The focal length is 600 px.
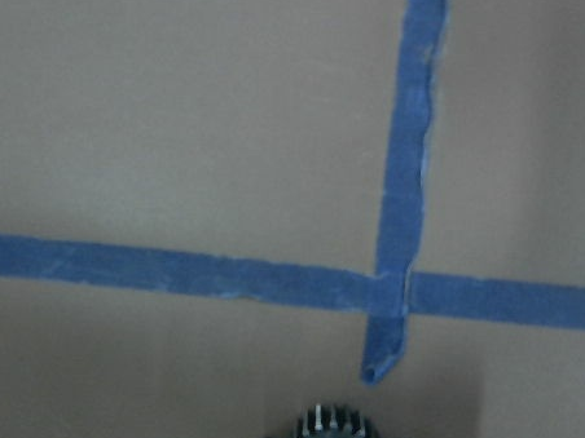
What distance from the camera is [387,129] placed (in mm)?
135

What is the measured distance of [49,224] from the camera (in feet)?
0.45

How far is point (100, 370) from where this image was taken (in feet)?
0.46

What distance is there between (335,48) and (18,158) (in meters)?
0.08

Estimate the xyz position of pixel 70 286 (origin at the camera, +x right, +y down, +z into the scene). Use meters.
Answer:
(-0.052, 0.016, 0.139)

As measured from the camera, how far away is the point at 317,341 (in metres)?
0.14

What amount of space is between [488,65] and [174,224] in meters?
0.08

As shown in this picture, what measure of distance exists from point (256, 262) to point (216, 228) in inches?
0.48

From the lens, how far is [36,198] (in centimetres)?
13.7

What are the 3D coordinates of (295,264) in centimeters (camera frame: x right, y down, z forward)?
(0.1, 1.0, 13.8)

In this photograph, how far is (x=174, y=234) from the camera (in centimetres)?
13.8

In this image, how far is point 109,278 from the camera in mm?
139

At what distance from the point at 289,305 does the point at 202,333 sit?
0.02 meters

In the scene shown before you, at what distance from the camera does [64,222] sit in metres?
0.14

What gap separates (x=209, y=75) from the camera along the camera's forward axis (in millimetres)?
134

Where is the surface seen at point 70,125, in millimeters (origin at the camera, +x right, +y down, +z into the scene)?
(-50, -21, 136)

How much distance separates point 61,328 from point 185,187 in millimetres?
45

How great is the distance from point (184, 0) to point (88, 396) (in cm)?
9.4
